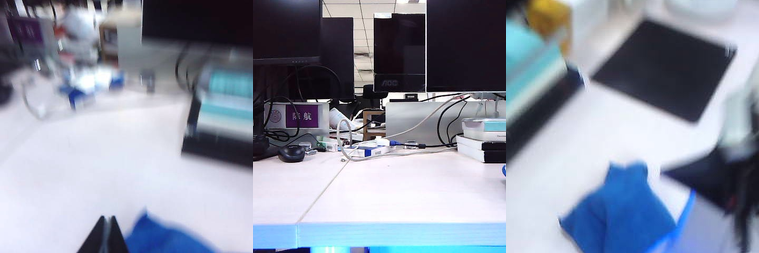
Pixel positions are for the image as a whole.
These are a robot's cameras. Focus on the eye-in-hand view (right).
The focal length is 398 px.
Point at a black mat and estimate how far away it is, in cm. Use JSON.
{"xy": [663, 68], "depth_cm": 95.8}
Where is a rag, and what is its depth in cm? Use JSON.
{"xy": [619, 223], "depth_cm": 62.4}
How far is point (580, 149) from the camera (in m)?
0.79
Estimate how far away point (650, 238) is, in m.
0.64
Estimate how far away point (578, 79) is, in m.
0.88
